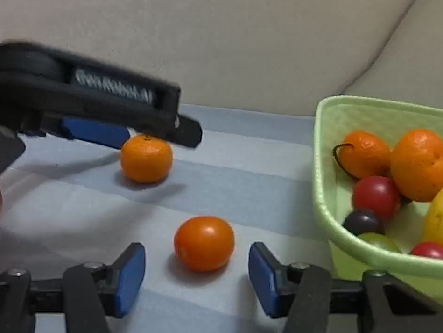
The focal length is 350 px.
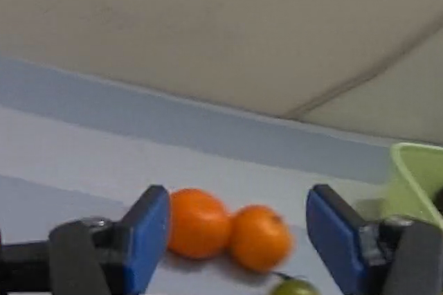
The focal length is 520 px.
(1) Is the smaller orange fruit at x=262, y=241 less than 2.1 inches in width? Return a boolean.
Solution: true
